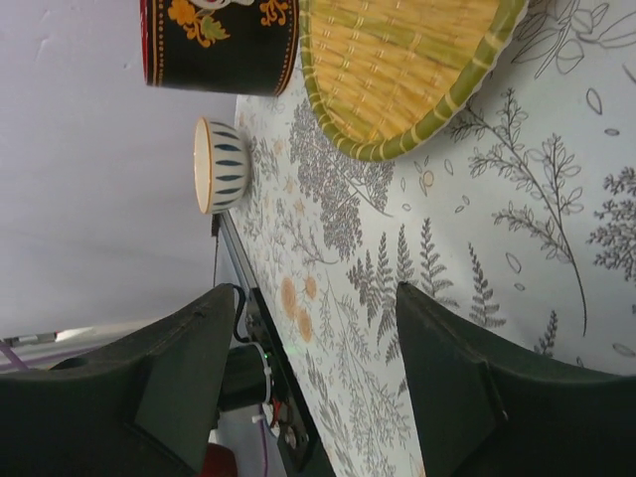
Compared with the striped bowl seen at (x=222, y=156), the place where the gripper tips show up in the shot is lower.
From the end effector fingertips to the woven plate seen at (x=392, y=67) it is 117 mm.
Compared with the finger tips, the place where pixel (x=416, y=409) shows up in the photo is lower.
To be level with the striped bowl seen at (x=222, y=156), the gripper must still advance 255 mm.
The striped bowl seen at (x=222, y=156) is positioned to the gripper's left.
